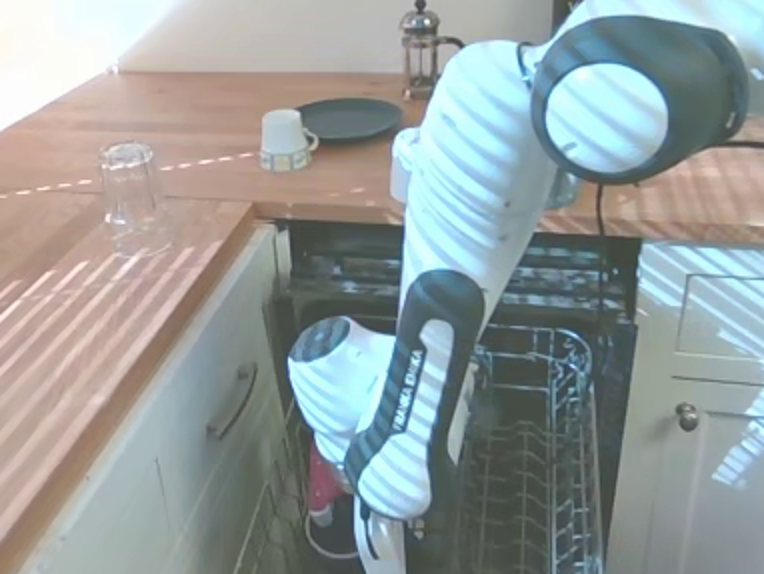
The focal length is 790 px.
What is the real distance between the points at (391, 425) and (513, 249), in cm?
18.4
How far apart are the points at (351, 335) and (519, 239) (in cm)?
21.6
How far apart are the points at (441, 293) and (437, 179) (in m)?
0.09
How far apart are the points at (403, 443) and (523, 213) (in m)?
0.22
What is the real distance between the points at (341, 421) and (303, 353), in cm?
7.7
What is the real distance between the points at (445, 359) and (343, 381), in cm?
15.4
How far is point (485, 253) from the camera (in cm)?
62.3
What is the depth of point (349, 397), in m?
0.77
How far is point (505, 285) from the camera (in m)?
0.63
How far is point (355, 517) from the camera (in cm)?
79.9
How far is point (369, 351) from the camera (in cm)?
76.7
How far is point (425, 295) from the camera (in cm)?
63.0
